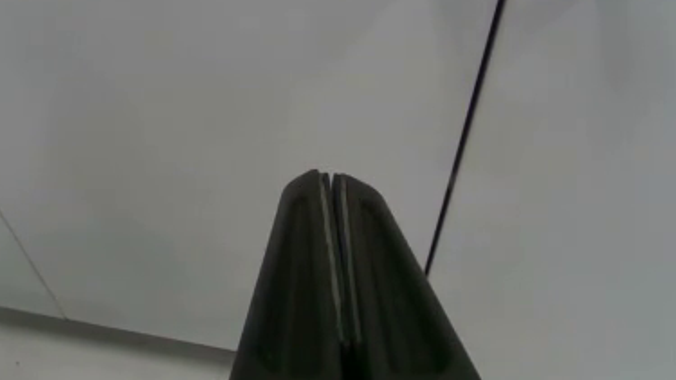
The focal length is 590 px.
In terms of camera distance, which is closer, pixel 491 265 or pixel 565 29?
pixel 565 29

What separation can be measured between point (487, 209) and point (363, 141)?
0.364 feet

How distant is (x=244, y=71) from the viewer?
378mm

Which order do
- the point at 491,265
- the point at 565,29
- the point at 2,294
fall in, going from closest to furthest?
1. the point at 565,29
2. the point at 491,265
3. the point at 2,294

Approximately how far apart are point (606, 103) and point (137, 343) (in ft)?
2.103

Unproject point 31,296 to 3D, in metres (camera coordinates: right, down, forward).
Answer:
(-0.352, 0.123, 0.648)

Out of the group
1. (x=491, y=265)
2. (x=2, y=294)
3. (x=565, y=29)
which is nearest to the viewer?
(x=565, y=29)

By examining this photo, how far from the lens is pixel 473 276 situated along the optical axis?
0.513 m

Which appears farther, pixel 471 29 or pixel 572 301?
pixel 572 301

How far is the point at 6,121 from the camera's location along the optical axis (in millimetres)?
437

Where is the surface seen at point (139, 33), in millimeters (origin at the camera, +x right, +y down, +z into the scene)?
(-124, -98, 363)

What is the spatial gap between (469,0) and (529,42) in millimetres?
43

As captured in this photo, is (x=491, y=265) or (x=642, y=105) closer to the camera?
(x=642, y=105)

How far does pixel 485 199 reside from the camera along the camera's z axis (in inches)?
17.34

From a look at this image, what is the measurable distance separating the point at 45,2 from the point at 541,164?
33.6 centimetres

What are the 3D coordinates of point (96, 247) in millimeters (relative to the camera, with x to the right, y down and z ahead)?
(-233, 56, 554)

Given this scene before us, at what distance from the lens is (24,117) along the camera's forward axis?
431mm

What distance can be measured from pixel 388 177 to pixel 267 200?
0.100 meters

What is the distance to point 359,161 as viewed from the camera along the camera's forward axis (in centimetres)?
42.6

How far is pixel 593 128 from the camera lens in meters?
0.381

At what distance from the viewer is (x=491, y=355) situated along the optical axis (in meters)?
0.611

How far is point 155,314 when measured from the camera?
0.642 metres

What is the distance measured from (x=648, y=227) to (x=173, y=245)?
0.385 metres
